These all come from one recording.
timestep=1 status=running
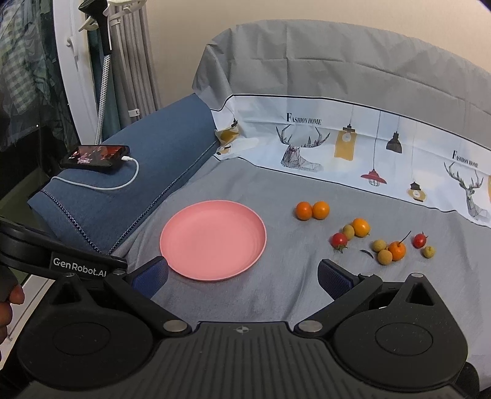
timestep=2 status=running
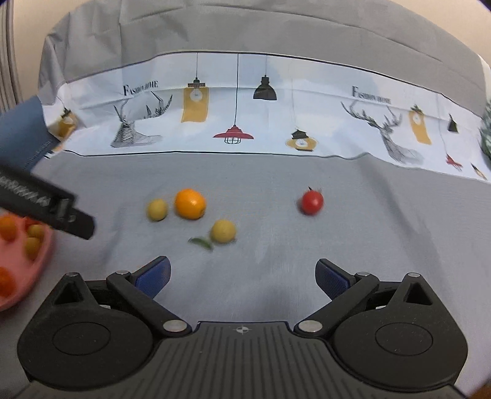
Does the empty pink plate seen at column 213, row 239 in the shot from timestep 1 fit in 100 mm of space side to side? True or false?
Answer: False.
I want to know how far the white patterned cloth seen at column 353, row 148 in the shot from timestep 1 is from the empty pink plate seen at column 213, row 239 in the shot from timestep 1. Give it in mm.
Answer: My estimate is 523 mm.
